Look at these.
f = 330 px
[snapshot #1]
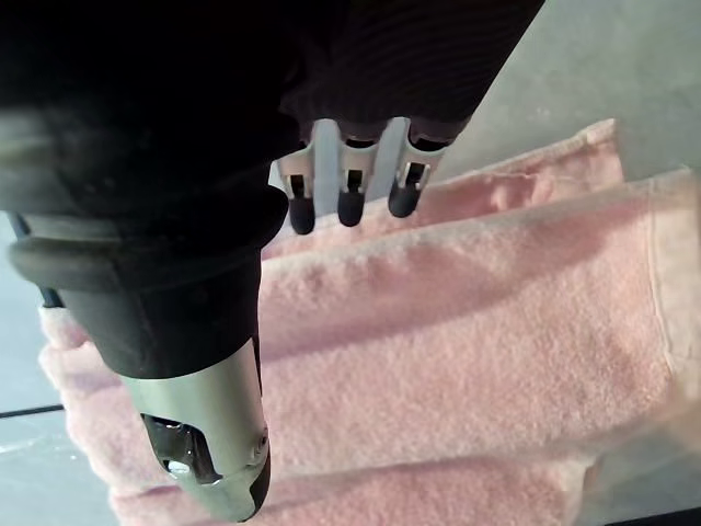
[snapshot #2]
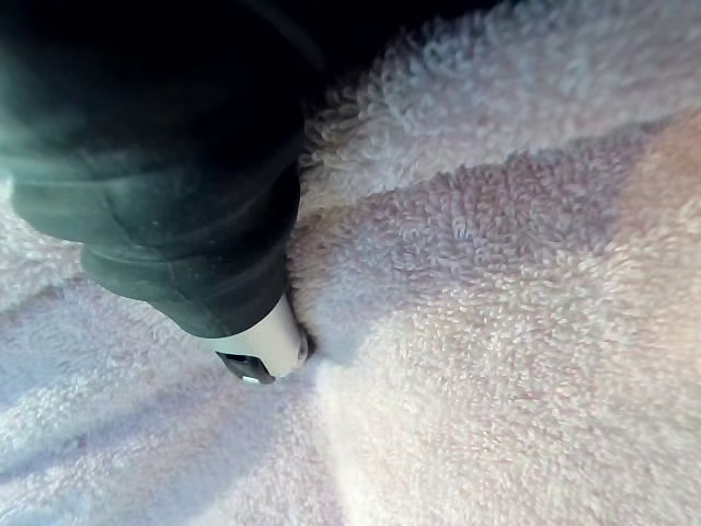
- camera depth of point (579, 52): 83 mm.
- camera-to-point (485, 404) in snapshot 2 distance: 86 mm.
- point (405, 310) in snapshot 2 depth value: 91 mm.
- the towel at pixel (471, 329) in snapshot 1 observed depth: 230 mm.
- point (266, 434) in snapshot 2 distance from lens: 119 mm.
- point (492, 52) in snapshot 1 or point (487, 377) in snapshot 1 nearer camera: Point (492, 52) in snapshot 1.
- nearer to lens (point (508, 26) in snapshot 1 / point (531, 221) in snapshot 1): Point (508, 26) in snapshot 1.
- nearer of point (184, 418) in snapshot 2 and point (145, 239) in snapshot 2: Point (145, 239) in snapshot 2.
